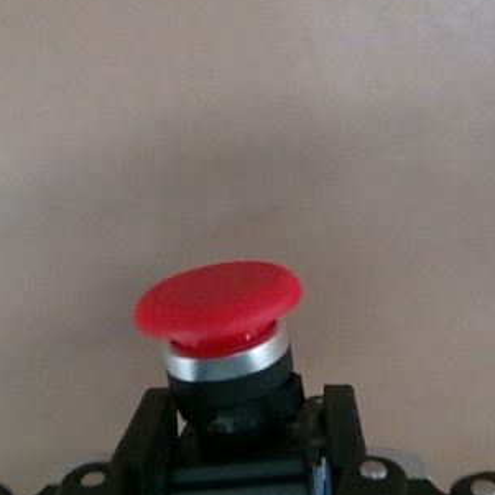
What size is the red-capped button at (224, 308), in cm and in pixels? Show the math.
Real size ~ 3.7 cm
Edge pixels: (139, 330), (301, 289)
Apparent size = sqrt((301 - 139)**2 + (330 - 289)**2) = 167 px
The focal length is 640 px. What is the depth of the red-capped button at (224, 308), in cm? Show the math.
Distance from the camera = focal length * real size / apparent size = 640 * 3.7 / 167 = 14.2 cm
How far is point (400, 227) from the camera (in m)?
0.307
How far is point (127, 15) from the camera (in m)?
0.299
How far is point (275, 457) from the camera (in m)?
0.137
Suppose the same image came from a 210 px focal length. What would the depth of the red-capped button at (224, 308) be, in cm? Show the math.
Distance from the camera = focal length * real size / apparent size = 210 * 3.7 / 167 = 4.7 cm
